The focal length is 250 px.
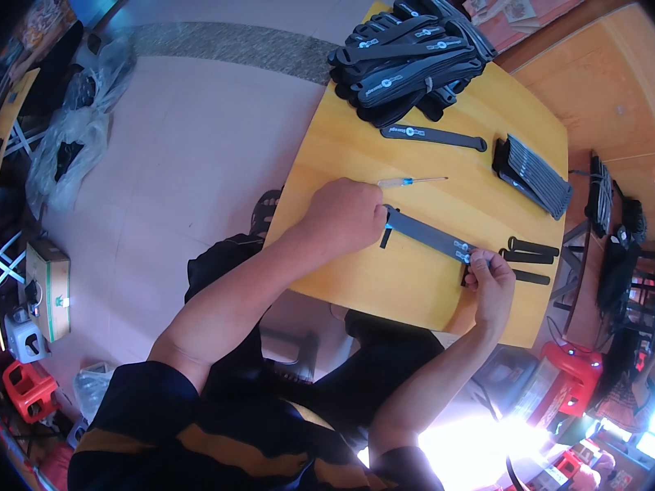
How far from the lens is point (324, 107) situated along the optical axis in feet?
1.091

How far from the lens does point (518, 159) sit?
32.0cm

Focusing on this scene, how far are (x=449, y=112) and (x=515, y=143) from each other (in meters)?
0.131

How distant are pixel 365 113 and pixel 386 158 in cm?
7.4

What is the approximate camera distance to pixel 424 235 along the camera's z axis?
0.358 m

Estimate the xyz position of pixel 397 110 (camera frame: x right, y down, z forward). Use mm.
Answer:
(98, -195, 317)

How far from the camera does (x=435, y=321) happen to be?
36.7cm

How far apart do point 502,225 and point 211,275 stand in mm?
483

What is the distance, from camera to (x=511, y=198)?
0.371 metres

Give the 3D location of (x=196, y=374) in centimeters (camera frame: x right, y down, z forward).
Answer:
(-16.2, 15.7, 25.1)

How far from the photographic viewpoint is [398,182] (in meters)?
0.349

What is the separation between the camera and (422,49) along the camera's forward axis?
247mm

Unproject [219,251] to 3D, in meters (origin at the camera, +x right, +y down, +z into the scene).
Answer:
(-0.172, 0.010, 0.377)

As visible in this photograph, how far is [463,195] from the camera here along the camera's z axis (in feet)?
1.185

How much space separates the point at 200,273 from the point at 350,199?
23.6cm

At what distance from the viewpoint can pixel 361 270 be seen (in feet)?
1.160

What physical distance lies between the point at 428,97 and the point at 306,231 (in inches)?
11.40

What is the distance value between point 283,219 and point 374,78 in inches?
9.15
